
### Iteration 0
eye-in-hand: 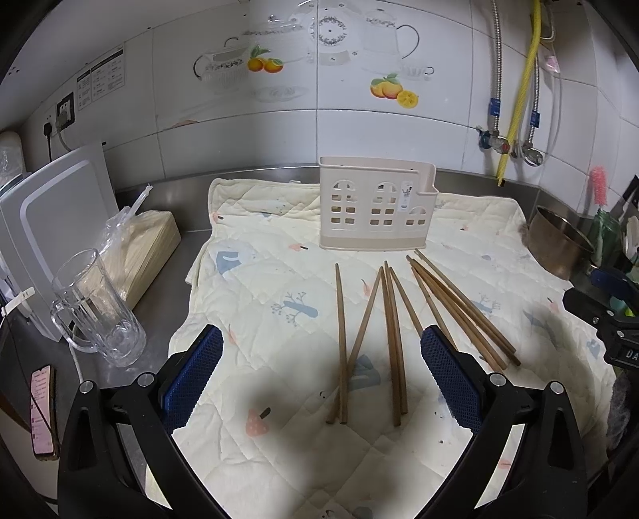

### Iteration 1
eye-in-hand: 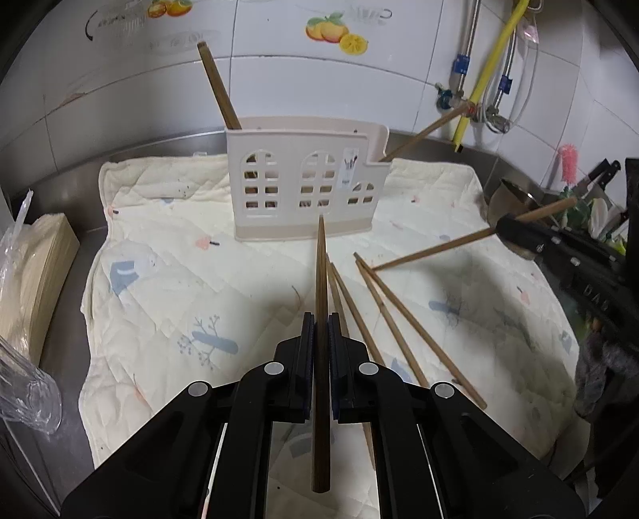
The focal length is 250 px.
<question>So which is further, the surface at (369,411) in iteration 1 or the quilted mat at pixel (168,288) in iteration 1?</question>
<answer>the quilted mat at pixel (168,288) in iteration 1</answer>
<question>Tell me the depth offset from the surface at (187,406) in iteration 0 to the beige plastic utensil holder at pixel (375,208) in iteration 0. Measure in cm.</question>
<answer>~30.1 centimeters</answer>
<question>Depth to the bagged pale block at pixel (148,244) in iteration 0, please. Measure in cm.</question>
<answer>~34.8 centimeters</answer>
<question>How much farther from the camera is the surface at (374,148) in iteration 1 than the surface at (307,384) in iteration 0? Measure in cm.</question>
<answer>8.2 centimeters</answer>
